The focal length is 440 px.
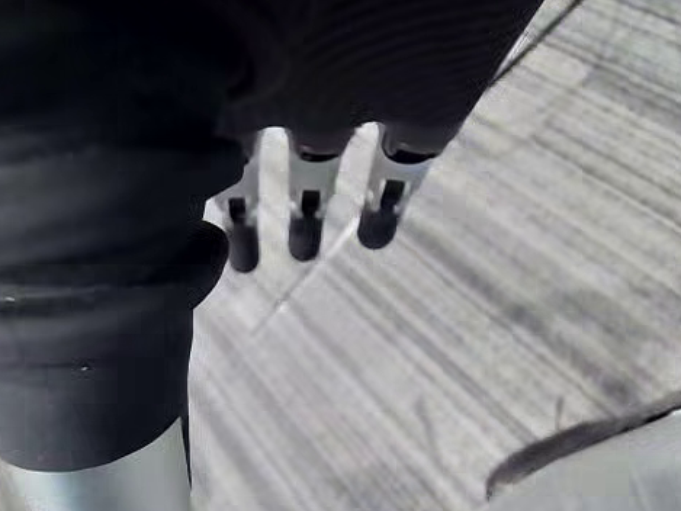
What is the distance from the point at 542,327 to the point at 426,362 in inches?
3.95

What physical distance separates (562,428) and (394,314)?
16.7 cm

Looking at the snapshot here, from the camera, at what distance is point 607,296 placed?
1.240 ft

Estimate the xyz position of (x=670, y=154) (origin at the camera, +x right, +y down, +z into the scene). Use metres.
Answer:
(0.261, -0.078, 0.390)

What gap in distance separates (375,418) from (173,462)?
1.222 feet

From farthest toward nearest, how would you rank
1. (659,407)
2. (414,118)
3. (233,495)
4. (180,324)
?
(233,495), (659,407), (414,118), (180,324)

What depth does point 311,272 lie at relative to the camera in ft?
1.58

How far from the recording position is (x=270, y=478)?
430 millimetres

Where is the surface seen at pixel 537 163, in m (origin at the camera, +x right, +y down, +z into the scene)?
(0.175, -0.080, 0.428)

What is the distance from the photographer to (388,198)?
0.539 feet

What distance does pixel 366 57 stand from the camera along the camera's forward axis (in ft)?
0.28

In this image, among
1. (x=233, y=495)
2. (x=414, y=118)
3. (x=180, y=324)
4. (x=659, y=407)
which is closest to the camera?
(x=180, y=324)

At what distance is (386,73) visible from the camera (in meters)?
0.09

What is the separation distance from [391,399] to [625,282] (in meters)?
0.21

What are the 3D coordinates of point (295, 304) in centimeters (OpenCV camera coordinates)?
(-5.0, 5.4, 47.8)

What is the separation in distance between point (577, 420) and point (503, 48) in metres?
0.35

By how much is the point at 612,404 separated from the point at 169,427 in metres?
0.39

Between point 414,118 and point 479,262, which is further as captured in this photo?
point 479,262

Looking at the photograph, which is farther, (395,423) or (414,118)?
(395,423)

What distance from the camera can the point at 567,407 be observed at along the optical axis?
362 mm

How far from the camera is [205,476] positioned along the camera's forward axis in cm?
45.8

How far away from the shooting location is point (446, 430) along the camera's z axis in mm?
386
